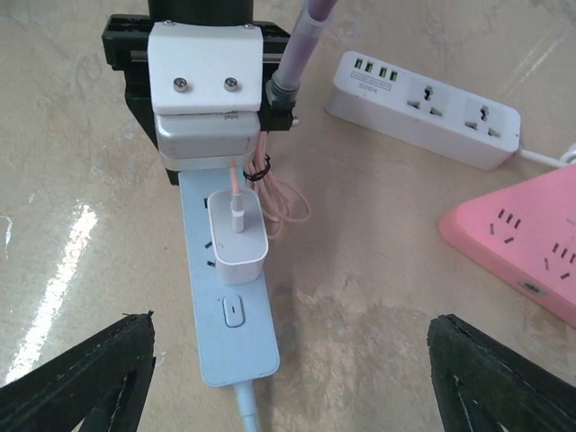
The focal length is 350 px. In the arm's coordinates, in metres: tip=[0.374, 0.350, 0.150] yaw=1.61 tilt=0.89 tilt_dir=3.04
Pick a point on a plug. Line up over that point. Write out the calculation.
Plug: pixel (240, 251)
Spot straight below the gripper: (258, 355)
Gap right in the image ≈ -0.014 m
Gap up in the image ≈ 0.047 m
Image right, in the arm's axes = (cos(yaw), sin(yaw)) = (cos(1.61), sin(1.61)) = (-0.039, 0.999)
Image up, in the arm's axes = (-sin(yaw), cos(yaw)) = (-0.999, -0.039)
Move = gap right × image right + gap up × image up = -0.014 × (-0.039, 0.999) + 0.047 × (-0.999, -0.039) = (-0.046, -0.016) m
Target = tip + move = (0.374, 0.350) + (-0.046, -0.016) = (0.328, 0.334) m
Distance to move = √((-0.046)² + (-0.016)²) = 0.049 m
Lined up already (within 0.02 m)? 0.049 ≥ 0.02, so no
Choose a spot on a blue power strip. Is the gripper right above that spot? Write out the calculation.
Blue power strip: pixel (237, 353)
Spot straight below the gripper: (258, 355)
Gap right in the image ≈ -0.012 m
Gap up in the image ≈ 0.000 m
Image right, in the arm's axes = (cos(yaw), sin(yaw)) = (cos(1.61), sin(1.61)) = (-0.039, 0.999)
Image up, in the arm's axes = (-sin(yaw), cos(yaw)) = (-0.999, -0.039)
Move = gap right × image right + gap up × image up = -0.012 × (-0.039, 0.999) + 0.000 × (-0.999, -0.039) = (0.000, -0.012) m
Target = tip + move = (0.374, 0.350) + (0.000, -0.012) = (0.374, 0.338) m
Distance to move = √(0.000² + (-0.012)²) = 0.012 m
Lined up (within 0.02 m)? 0.012 < 0.02, so yes
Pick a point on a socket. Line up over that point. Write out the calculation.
Socket: pixel (517, 229)
Spot straight below the gripper: (258, 355)
Gap right in the image ≈ 0.175 m
Gap up in the image ≈ 0.082 m
Image right, in the arm's axes = (cos(yaw), sin(yaw)) = (cos(1.61), sin(1.61)) = (-0.039, 0.999)
Image up, in the arm's axes = (-sin(yaw), cos(yaw)) = (-0.999, -0.039)
Move = gap right × image right + gap up × image up = 0.175 × (-0.039, 0.999) + 0.082 × (-0.999, -0.039) = (-0.089, 0.172) m
Target = tip + move = (0.374, 0.350) + (-0.089, 0.172) = (0.285, 0.522) m
Distance to move = √((-0.089)² + 0.172²) = 0.194 m
Lined up already (within 0.02 m)? 0.194 ≥ 0.02, so no
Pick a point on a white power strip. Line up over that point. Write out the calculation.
White power strip: pixel (381, 96)
Spot straight below the gripper: (258, 355)
Gap right in the image ≈ 0.091 m
Gap up in the image ≈ 0.195 m
Image right, in the arm's axes = (cos(yaw), sin(yaw)) = (cos(1.61), sin(1.61)) = (-0.039, 0.999)
Image up, in the arm's axes = (-sin(yaw), cos(yaw)) = (-0.999, -0.039)
Move = gap right × image right + gap up × image up = 0.091 × (-0.039, 0.999) + 0.195 × (-0.999, -0.039) = (-0.198, 0.083) m
Target = tip + move = (0.374, 0.350) + (-0.198, 0.083) = (0.176, 0.433) m
Distance to move = √((-0.198)² + 0.083²) = 0.215 m
Lined up already (within 0.02 m)? 0.215 ≥ 0.02, so no
